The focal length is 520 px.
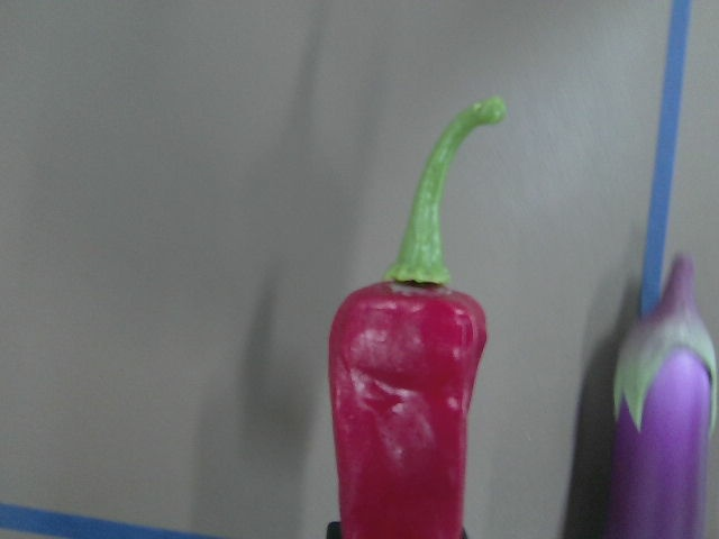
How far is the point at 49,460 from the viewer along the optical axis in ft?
0.708

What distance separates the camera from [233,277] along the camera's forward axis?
227 millimetres

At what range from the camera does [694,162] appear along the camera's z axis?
25.3cm

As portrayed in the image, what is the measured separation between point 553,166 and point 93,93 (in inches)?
8.18

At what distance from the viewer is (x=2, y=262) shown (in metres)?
0.217

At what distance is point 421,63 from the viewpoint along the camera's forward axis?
240mm

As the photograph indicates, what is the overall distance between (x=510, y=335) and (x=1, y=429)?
22.2 cm

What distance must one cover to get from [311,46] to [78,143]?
4.31 inches

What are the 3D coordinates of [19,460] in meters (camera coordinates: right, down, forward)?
(-0.141, 0.078, 0.215)

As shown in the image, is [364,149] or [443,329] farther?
[364,149]

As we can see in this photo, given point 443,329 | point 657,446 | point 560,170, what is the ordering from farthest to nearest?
point 560,170
point 657,446
point 443,329

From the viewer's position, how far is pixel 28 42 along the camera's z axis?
22.1 centimetres

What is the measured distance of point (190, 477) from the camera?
22.2cm

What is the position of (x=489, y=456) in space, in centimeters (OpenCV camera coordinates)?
(5.9, 8.4, 23.6)

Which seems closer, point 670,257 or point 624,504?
point 624,504

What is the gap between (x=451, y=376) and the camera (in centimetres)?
12.3

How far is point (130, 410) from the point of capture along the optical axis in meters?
0.220

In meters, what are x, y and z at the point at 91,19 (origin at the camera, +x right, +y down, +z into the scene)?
(-0.116, -0.109, 0.224)

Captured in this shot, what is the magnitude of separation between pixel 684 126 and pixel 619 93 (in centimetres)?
3.7

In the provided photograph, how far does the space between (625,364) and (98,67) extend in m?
0.261

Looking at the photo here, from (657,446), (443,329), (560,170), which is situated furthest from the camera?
(560,170)

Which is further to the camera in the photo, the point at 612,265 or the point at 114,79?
the point at 612,265

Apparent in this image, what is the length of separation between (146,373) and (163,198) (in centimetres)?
7.5
